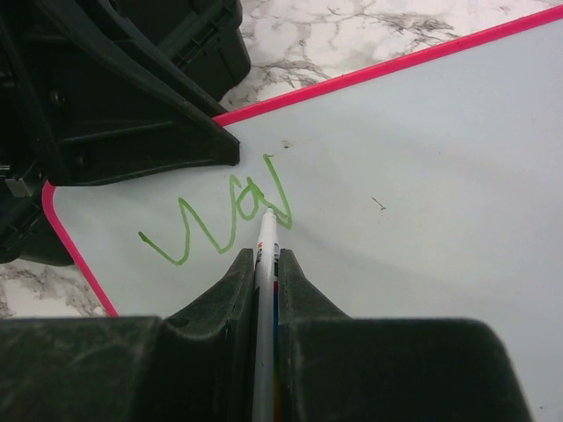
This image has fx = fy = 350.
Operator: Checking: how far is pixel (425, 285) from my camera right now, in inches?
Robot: roughly 7.9 inches
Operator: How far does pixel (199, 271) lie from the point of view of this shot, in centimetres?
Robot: roughly 20.4 centimetres
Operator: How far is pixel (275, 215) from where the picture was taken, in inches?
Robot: roughly 7.5 inches
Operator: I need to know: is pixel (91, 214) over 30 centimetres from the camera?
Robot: no
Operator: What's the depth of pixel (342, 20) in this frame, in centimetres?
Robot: roughly 50.2 centimetres
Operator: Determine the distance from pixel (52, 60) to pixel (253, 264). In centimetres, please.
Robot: roughly 11.0 centimetres
